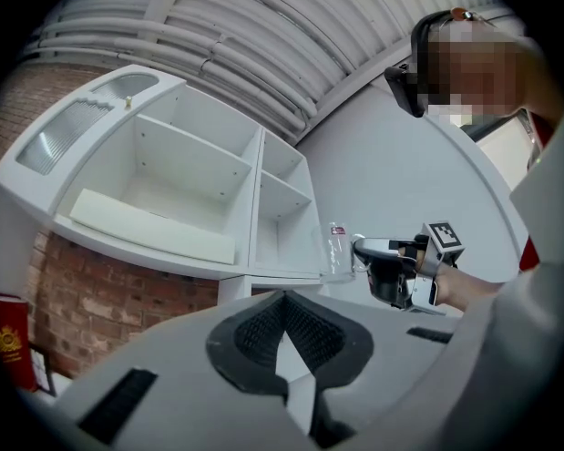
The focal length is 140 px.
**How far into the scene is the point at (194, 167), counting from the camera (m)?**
0.393m.

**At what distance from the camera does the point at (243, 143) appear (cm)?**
62.5cm.

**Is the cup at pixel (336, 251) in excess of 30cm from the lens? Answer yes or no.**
No.

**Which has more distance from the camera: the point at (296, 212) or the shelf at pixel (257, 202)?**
The point at (296, 212).

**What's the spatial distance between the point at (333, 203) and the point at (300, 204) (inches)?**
16.8in.

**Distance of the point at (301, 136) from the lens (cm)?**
120.3cm.

